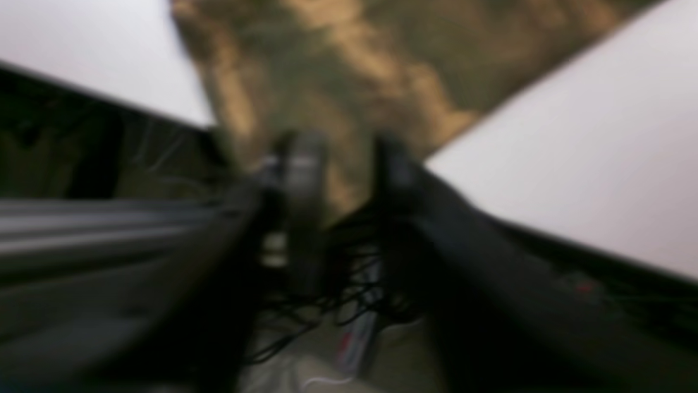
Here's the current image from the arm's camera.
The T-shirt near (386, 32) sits 167 millimetres from the camera.
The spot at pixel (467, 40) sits 155 millimetres from the camera.
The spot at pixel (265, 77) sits 186 millimetres from the camera.
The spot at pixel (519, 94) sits 148 millimetres from the camera.
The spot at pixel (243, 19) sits 188 millimetres from the camera.
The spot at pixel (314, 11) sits 178 millimetres from the camera.
